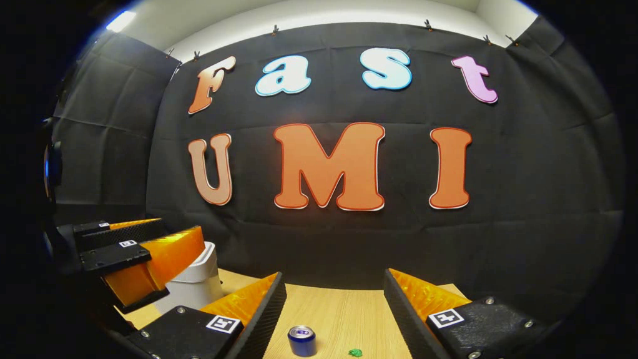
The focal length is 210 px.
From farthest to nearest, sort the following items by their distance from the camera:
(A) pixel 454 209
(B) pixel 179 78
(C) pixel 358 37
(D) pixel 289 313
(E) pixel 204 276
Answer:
(B) pixel 179 78 > (C) pixel 358 37 > (A) pixel 454 209 > (D) pixel 289 313 > (E) pixel 204 276

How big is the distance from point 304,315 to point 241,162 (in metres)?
0.621

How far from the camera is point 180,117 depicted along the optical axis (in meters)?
0.771

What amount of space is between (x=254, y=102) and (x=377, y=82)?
1.501 feet

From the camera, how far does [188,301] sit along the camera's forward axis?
288 mm

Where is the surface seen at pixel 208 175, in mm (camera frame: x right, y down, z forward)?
(-448, -20, 720)

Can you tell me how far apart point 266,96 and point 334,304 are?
872 mm

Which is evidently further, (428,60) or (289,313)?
(428,60)

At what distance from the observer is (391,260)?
59.1 centimetres

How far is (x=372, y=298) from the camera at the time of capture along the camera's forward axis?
1.848 ft

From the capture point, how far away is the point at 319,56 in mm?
648

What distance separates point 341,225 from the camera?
610 millimetres

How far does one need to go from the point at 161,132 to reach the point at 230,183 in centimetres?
59.8

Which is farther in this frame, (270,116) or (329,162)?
(270,116)

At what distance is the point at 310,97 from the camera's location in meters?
0.636

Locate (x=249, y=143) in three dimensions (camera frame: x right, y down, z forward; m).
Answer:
(-0.249, -0.145, 0.674)

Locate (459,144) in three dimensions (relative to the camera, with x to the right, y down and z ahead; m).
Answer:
(0.455, -0.133, 0.523)

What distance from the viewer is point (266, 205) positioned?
66.2 centimetres

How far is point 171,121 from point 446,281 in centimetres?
147.7

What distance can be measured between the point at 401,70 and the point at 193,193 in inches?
39.14

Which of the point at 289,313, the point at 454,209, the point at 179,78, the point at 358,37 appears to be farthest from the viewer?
the point at 179,78

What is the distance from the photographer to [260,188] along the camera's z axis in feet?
2.178

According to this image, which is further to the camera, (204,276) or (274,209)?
(274,209)
